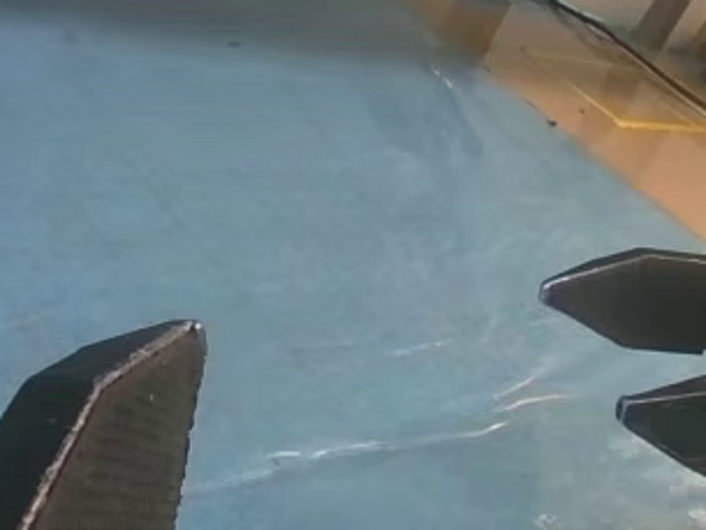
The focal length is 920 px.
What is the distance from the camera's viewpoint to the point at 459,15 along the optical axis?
81.3cm

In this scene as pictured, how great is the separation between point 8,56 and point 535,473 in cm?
26.8

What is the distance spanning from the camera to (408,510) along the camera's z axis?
241mm

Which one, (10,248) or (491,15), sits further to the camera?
(491,15)

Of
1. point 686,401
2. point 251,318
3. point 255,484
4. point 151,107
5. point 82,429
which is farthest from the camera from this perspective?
point 151,107

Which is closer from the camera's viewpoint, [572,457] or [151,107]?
[572,457]

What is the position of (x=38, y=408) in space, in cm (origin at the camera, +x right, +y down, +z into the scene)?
(-2.6, 1.2, 7.7)

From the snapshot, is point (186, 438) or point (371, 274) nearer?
point (186, 438)

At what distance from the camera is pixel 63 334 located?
0.249 metres

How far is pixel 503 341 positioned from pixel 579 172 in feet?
0.830

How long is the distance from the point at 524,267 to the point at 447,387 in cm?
12.1

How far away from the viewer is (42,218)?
0.959ft

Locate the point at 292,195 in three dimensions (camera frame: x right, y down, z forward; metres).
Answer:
(-0.024, -0.028, 0.375)

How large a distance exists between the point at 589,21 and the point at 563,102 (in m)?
0.371

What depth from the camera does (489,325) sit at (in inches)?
13.62

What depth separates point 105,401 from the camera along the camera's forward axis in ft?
0.257

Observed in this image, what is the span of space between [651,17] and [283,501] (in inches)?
37.37

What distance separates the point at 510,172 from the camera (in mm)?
508

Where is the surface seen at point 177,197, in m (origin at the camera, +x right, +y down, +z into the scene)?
(-0.063, -0.024, 0.335)

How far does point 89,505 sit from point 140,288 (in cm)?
21.1

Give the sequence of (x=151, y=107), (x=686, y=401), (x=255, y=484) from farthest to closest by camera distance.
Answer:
1. (x=151, y=107)
2. (x=255, y=484)
3. (x=686, y=401)

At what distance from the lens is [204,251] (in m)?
0.312

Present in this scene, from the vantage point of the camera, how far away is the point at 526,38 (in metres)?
0.841
